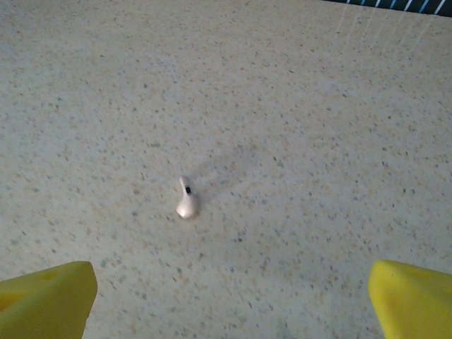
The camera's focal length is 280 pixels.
**Check whether the small pale pink earbud at pixel <186, 200> sits less than 20 cm away from the jaw tips.**
yes

